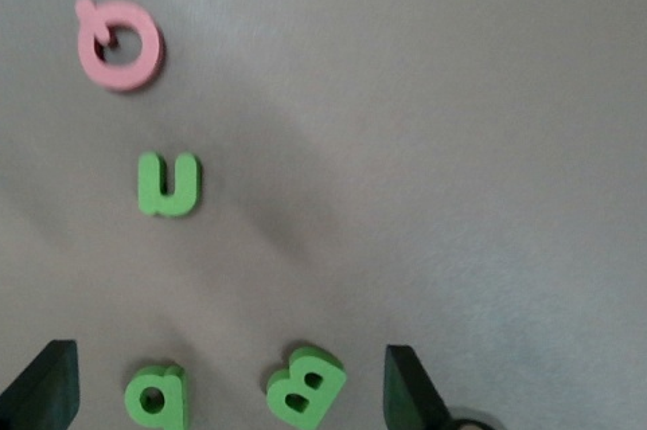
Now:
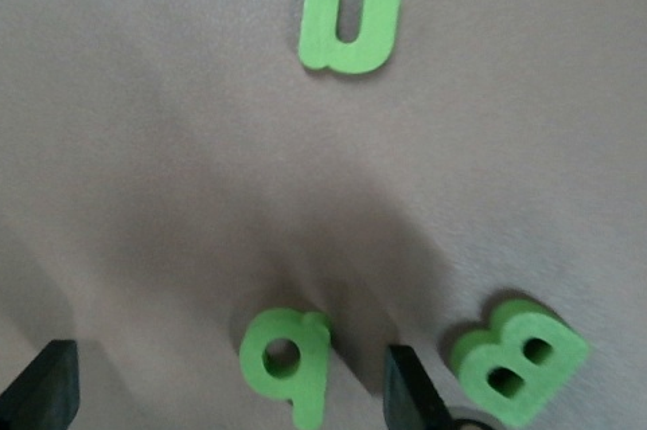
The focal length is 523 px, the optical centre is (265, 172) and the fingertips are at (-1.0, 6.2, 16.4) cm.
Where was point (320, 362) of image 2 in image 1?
[178, 400]
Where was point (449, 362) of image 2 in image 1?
[265, 391]
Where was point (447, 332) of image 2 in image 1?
[262, 371]
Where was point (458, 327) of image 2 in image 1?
[269, 367]
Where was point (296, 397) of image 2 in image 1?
[165, 425]
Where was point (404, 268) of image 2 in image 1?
[228, 331]
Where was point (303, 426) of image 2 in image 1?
out of view
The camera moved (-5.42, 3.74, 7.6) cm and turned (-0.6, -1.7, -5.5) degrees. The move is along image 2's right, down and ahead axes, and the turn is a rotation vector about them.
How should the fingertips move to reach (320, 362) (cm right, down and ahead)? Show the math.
Same point in image 1: (178, 400)
Lens distortion: small
Corrected for the turn = (178, 400) rotated by (0.6, 1.7, 5.5) degrees = (173, 384)
Shift in x = 173 − 320 = -147 px
Pixels from centre = 173 − 265 = -92 px
Depth = (focal length × move right − pixels from centre × move ahead) / shift = (523 × (-5.42) − (-92) × 7.6) / (-147) = (-2834.66 − (-699.2)) / (-147) = -2135.46 / (-147) = 14.5 cm
Right of the camera = (x − centre x) × depth / focal length = (320 − 265) × 14.5 / 523 = 1.5 cm
Down from the camera = (y − centre y) × depth / focal length = (362 − 172) × 14.5 / 523 = 5.3 cm
From the fingertips = (right, down, depth) − fingertips = (1.5, 5.3, 14.5) − (-1.0, 6.2, 16.4) = (2.5, -0.9, -1.9) cm
Between the fingers? maybe
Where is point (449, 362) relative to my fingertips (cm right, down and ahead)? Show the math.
Same point in image 1: (265, 391)
Lens distortion: small
Corrected for the turn = (265, 391) rotated by (0.6, 1.7, 5.5) degrees = (260, 384)
Shift in x = 260 − 449 = -189 px
Pixels from centre = 260 − 265 = -5 px
Depth = (focal length × move right − pixels from centre × move ahead) / shift = (523 × (-5.42) − (-5) × 7.6) / (-189) = (-2834.66 − (-38)) / (-189) = -2796.66 / (-189) = 14.8 cm
Right of the camera = (x − centre x) × depth / focal length = (449 − 265) × 14.8 / 523 = 5.2 cm
Down from the camera = (y − centre y) × depth / focal length = (362 − 172) × 14.8 / 523 = 5.4 cm
From the fingertips = (right, down, depth) − fingertips = (5.2, 5.4, 14.8) − (-1.0, 6.2, 16.4) = (6.2, -0.8, -1.6) cm
Between the fingers? no
